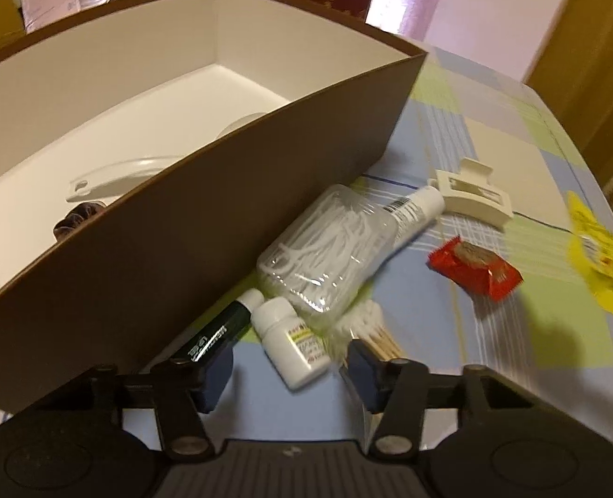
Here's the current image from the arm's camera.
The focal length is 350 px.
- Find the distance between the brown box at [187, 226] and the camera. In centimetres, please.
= 13.4
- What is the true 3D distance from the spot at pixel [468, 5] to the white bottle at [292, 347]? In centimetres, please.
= 124.1
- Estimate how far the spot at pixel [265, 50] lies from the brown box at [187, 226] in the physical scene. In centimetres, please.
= 28.0
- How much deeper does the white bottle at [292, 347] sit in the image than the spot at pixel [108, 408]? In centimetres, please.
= 11.1
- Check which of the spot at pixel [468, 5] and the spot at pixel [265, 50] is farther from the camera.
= spot at pixel [468, 5]
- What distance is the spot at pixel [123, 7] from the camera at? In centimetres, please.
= 23.0
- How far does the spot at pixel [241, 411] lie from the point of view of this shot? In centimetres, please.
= 17.4
